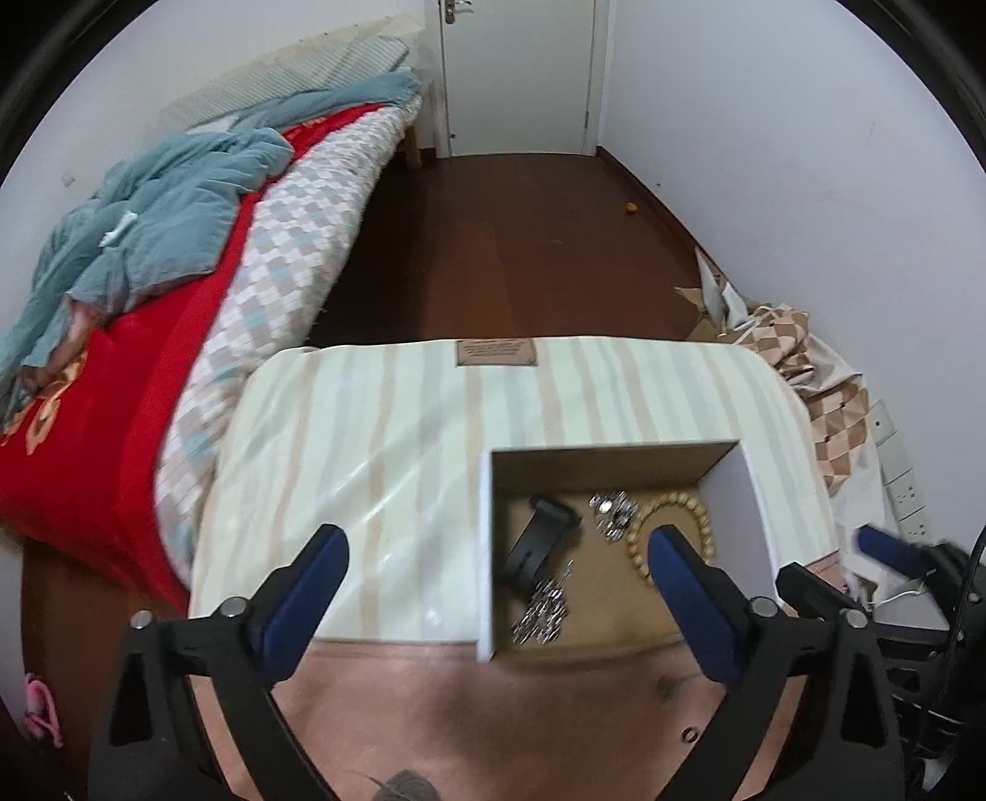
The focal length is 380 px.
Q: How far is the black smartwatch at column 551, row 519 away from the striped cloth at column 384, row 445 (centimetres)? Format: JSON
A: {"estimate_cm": 15.4}
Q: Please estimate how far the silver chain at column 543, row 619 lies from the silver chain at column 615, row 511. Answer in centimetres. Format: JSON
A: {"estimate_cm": 9.7}
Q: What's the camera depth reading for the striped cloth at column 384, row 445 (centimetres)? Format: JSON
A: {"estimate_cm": 30.2}
